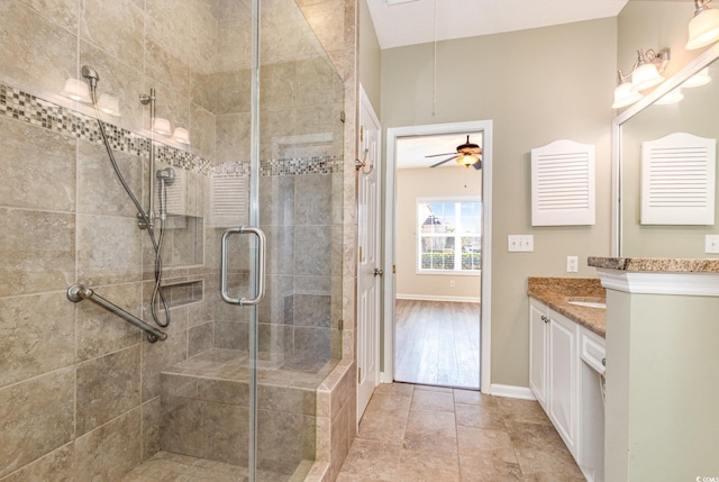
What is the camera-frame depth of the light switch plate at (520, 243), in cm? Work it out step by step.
Edge pixels: (507, 243), (533, 243)
Real size parallel to the image plane ≈ 21.1 cm
Size in the image = 533 - 507 = 26 px
Focal length ≈ 310 px
Depth = focal length · real size / size in the image = 310 · 21.1 / 26 = 251.6 cm
